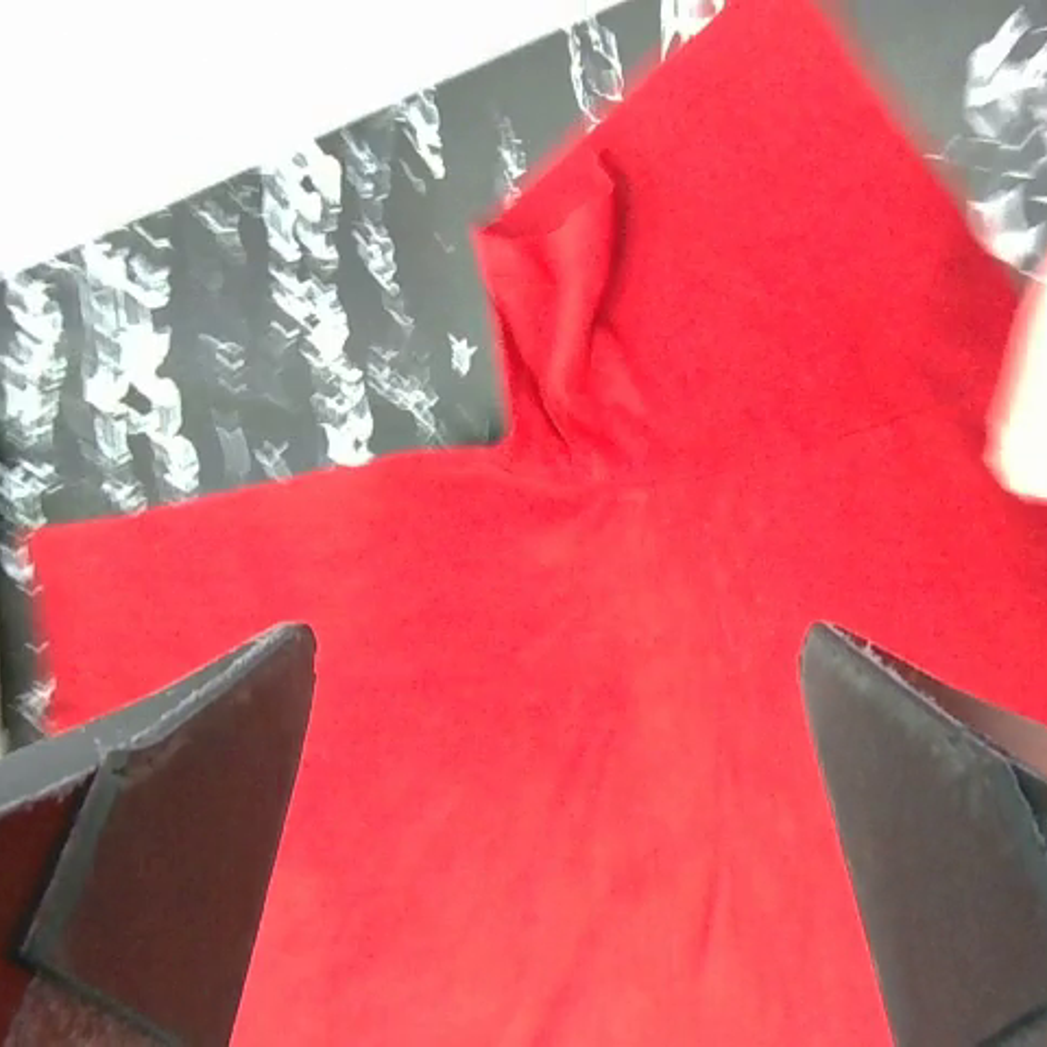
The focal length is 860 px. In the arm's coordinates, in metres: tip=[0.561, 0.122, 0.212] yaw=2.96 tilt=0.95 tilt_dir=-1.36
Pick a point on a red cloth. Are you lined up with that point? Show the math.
Red cloth: at (559, 838)
Spot straight below the gripper: (813, 572)
Offset right in the picture ~ -0.114 m
Offset up in the picture ~ -0.125 m
Picture right, in the arm's axes = (cos(yaw), sin(yaw)) = (cos(2.96), sin(2.96)) = (-0.984, 0.181)
Picture up, in the arm's axes = (-sin(yaw), cos(yaw)) = (-0.181, -0.984)
Move = offset right * picture right + offset up * picture up = -0.114 * (-0.984, 0.181) + (-0.125) * (-0.181, -0.984) = (0.135, 0.102) m
Target = tip + move = (0.561, 0.122) + (0.135, 0.102) = (0.696, 0.224) m
Length of the move = sqrt(0.135**2 + 0.102**2) = 0.169 m
Lined up (within 0.02 m)? 0.169 >= 0.02, so no
